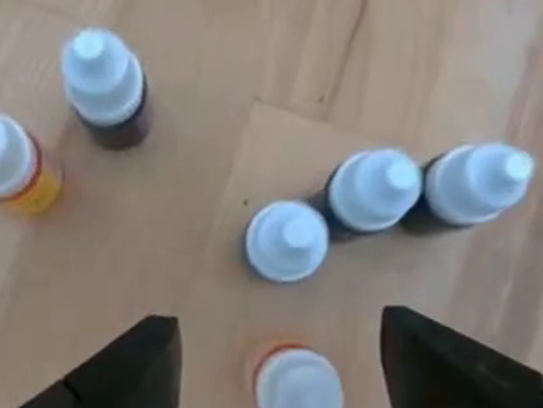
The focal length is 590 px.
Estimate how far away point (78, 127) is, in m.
0.16
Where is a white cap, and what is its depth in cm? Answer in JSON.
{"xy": [285, 241], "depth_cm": 11.3}
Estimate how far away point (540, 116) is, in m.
0.17
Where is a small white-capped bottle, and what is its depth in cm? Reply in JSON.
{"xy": [4, 168], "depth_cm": 12.3}
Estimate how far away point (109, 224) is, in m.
0.16
